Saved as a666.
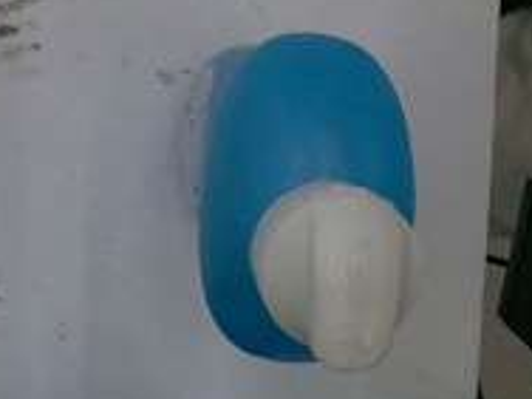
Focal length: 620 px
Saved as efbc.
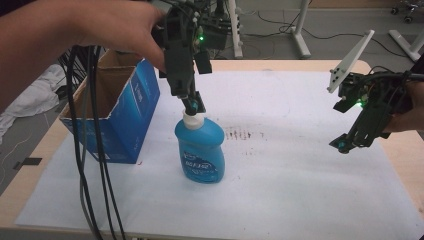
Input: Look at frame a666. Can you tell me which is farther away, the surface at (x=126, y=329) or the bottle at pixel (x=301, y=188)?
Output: The surface at (x=126, y=329).
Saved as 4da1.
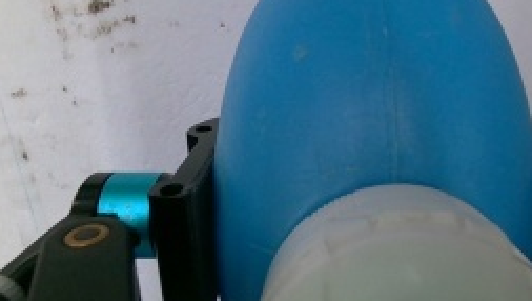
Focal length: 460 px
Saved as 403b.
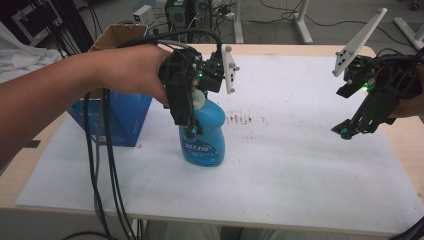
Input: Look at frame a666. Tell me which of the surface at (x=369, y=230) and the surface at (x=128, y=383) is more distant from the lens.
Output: The surface at (x=128, y=383).
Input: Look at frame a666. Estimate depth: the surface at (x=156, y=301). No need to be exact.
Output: Approx. 32 cm.
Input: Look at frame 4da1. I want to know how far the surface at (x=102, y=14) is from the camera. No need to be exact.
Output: Approx. 23 cm.
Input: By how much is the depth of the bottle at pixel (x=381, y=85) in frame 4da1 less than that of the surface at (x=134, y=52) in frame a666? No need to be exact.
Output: 21 cm.
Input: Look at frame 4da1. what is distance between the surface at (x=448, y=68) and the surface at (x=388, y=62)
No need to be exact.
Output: Approx. 1 cm.
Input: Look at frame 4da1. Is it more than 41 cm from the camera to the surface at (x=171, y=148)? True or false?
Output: False.
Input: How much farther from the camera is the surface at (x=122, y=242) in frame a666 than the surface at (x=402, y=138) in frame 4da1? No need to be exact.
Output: 23 cm.
